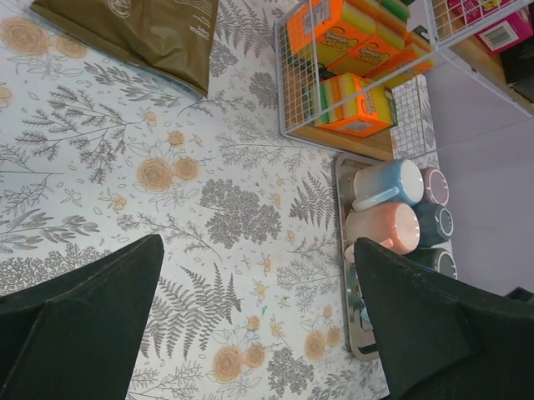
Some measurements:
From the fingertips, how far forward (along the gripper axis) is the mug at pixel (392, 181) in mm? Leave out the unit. 284
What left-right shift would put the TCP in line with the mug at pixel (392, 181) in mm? 213 right
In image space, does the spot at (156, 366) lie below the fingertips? yes
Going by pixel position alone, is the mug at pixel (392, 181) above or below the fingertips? above
